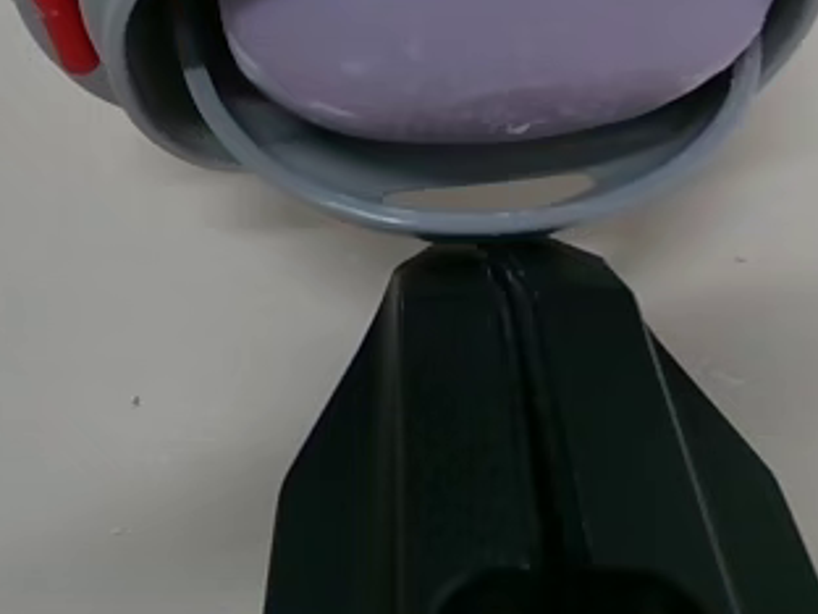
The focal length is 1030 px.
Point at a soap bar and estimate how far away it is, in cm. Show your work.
Pixel: (491, 32)
Edges: (234, 55), (763, 23)
Apparent size = √((763 - 234)² + (55 - 23)²) = 530 px
True size ≈ 4.2 cm
Depth = focal length · true size / apparent size = 1030 · 4.2 / 530 = 8.2 cm
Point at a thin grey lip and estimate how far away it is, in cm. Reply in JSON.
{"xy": [465, 179], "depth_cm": 8.6}
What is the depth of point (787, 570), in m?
0.061
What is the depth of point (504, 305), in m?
0.081
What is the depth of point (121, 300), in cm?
12.1
